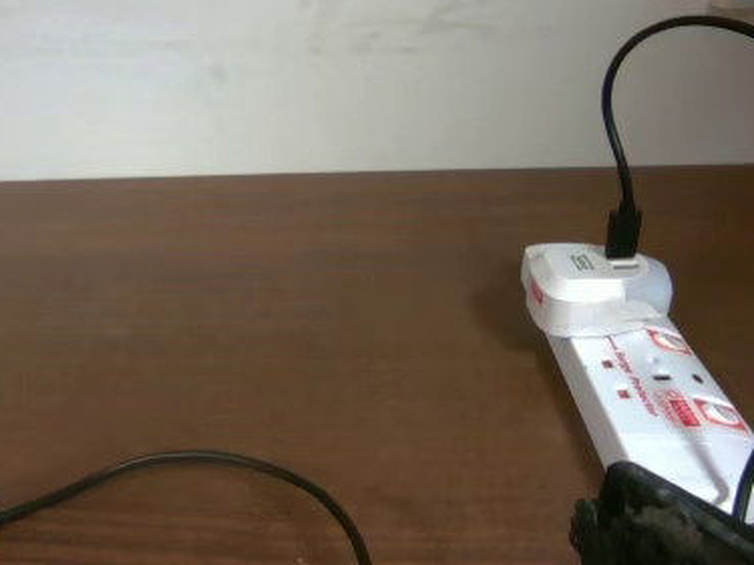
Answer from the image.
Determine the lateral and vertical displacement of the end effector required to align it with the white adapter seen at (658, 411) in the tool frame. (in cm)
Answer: Right 17.1 cm, down 12.2 cm.
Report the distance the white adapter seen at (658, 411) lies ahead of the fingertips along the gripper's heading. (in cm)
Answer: ~17.2 cm.
